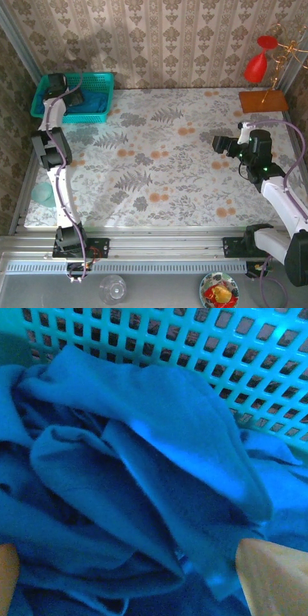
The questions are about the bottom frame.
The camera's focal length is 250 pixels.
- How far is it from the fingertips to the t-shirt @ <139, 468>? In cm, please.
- 3.4 centimeters
